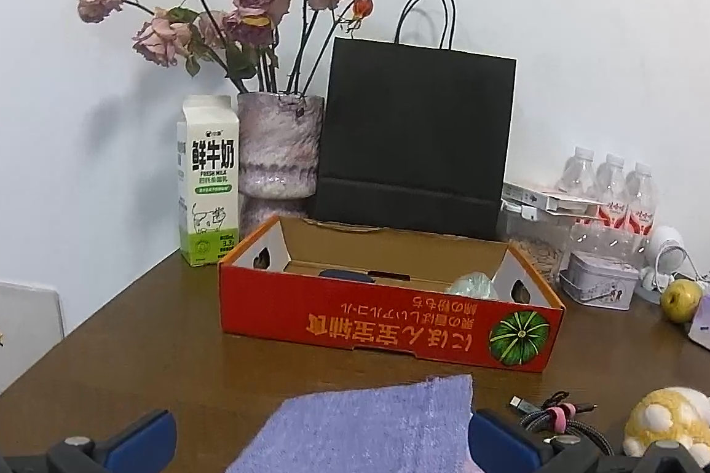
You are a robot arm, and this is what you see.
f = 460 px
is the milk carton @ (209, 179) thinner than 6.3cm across Nope
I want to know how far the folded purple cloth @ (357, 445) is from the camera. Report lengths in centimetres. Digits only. 25.6
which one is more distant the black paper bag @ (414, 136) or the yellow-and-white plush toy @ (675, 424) black paper bag
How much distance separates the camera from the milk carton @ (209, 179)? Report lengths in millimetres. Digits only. 576
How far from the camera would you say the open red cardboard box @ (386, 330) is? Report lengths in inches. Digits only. 16.3
